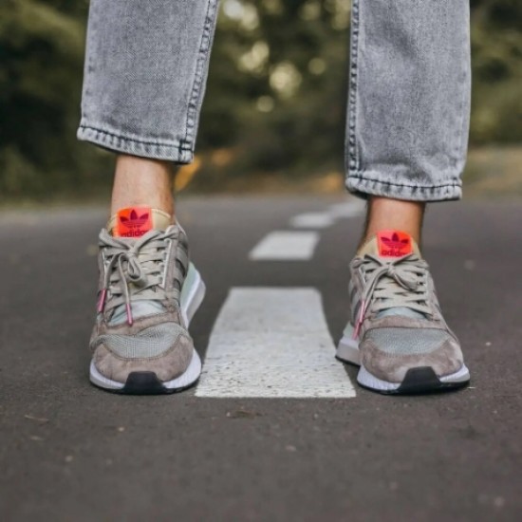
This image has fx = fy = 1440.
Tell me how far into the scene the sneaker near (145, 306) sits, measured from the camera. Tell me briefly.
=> The camera is 4.7 ft from the sneaker near (145, 306).
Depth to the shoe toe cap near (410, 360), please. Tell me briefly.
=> Approximately 4.5 ft.
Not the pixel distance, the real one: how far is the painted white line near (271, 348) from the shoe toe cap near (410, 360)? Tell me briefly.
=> Around 0.7 ft, point to point.
